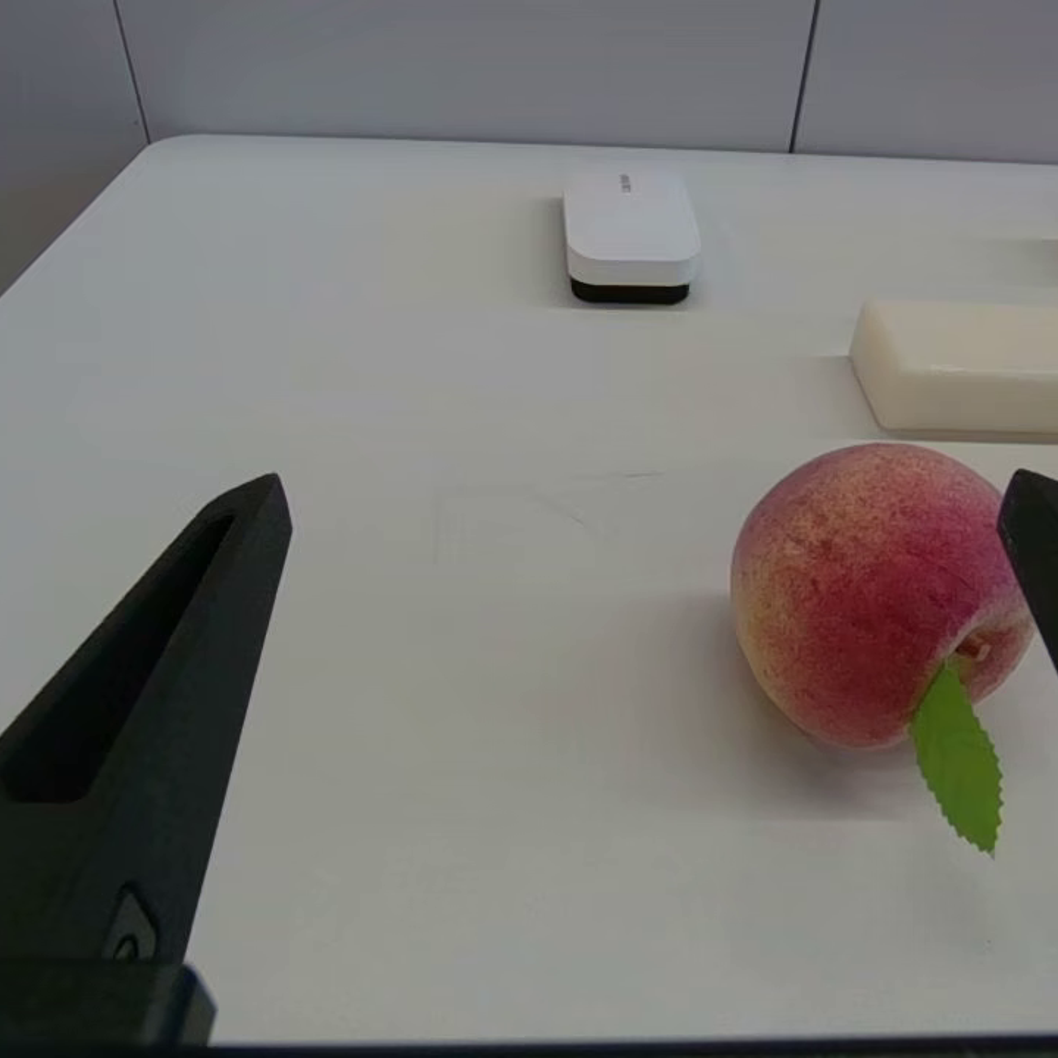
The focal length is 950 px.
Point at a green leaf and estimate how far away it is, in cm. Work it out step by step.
Pixel: (960, 766)
Opposite edges: (926, 692), (996, 843)
Span in pixels = √((996 − 926)² + (843 − 692)²) = 166 px
Physical span ≈ 3.7 cm
Distance from the camera = focal length × physical span / span in pixels = 950 × 3.7 / 166 = 21.2 cm
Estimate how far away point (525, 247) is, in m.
0.473
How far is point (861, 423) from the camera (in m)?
0.364
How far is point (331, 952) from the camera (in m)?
0.202
